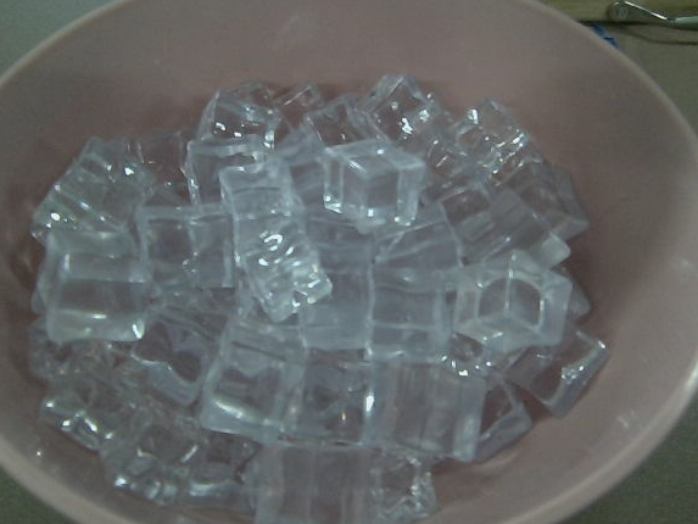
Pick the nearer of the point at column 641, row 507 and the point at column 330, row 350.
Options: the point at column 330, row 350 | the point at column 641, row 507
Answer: the point at column 330, row 350
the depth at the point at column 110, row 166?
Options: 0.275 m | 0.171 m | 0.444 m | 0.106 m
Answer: 0.171 m
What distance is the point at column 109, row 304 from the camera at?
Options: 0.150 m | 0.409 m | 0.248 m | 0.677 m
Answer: 0.150 m
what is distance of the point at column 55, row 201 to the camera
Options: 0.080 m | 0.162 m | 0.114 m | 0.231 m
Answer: 0.162 m
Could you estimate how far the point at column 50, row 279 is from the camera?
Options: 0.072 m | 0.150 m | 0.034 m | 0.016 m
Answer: 0.150 m
